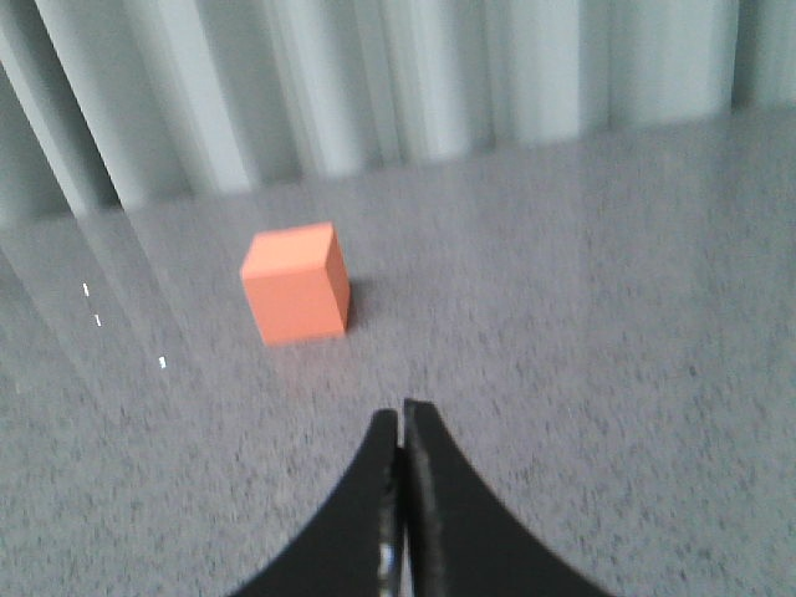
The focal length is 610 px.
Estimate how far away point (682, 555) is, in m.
0.263
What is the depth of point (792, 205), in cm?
48.6
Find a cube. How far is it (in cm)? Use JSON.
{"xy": [294, 276], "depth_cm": 41.4}
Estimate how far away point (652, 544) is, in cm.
26.9
